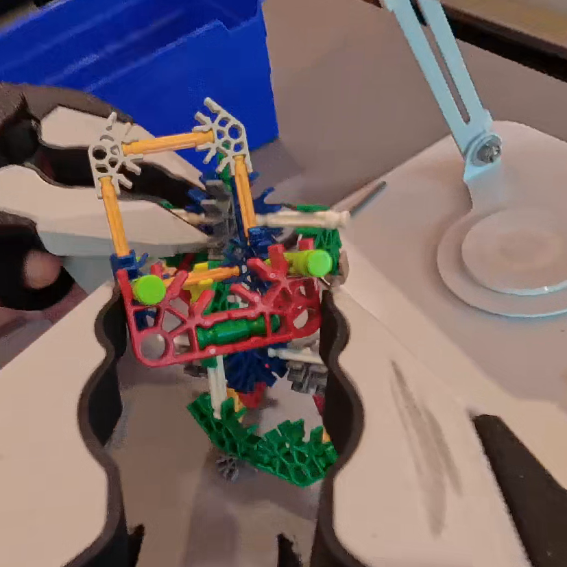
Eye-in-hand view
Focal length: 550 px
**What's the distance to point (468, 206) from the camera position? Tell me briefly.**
The distance from the camera to point (468, 206) is 34.8 centimetres.

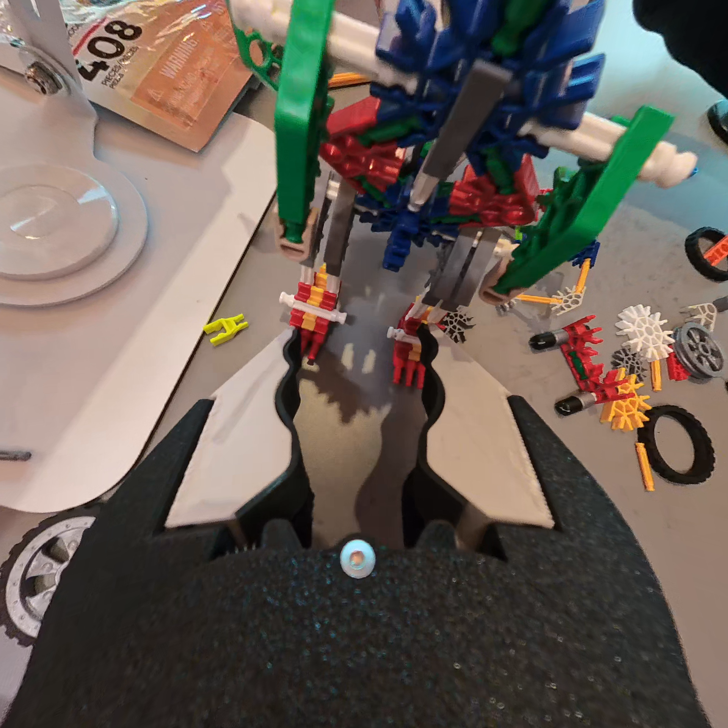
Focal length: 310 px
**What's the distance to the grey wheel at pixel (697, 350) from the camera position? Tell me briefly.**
The distance from the camera to the grey wheel at pixel (697, 350) is 19.8 centimetres.

